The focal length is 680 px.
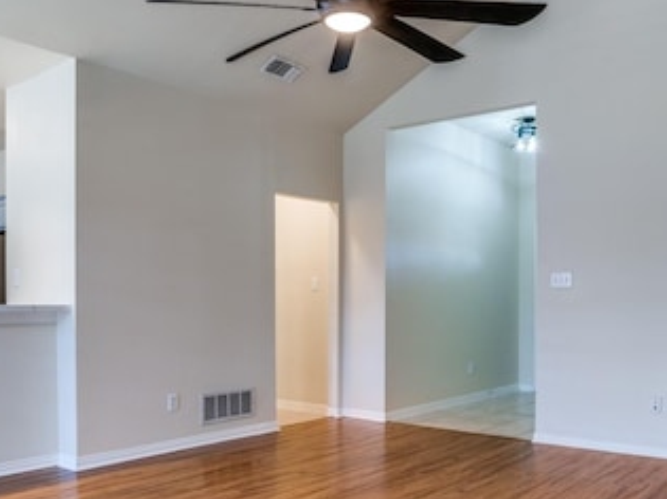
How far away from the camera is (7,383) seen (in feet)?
14.6

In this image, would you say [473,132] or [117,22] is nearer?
[117,22]

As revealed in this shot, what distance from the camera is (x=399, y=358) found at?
21.3ft

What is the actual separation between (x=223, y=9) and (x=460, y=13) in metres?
1.61

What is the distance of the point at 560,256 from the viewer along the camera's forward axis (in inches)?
210

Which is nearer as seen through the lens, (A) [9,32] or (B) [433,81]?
(A) [9,32]

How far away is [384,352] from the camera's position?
633cm

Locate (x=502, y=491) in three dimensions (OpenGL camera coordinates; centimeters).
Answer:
(102, -146, -396)

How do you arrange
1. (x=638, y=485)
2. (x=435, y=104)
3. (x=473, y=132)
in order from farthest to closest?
(x=473, y=132) → (x=435, y=104) → (x=638, y=485)

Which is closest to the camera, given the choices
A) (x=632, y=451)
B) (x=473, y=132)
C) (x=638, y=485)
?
(x=638, y=485)

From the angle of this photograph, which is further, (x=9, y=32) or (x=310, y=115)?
(x=310, y=115)

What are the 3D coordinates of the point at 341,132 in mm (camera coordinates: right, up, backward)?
(88, 1120, -6745)

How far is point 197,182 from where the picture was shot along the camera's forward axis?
5.40 meters

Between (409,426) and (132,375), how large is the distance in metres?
2.57

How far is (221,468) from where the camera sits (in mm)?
4550

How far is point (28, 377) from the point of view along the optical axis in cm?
455

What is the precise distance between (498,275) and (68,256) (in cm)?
515

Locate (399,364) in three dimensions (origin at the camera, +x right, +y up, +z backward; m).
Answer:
(0.64, -1.12, -6.48)

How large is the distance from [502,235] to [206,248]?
4209mm

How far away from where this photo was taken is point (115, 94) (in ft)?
16.1

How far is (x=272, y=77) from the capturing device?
18.1 ft

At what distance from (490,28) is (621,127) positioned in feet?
4.55

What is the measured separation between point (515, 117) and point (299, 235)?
2.54 metres
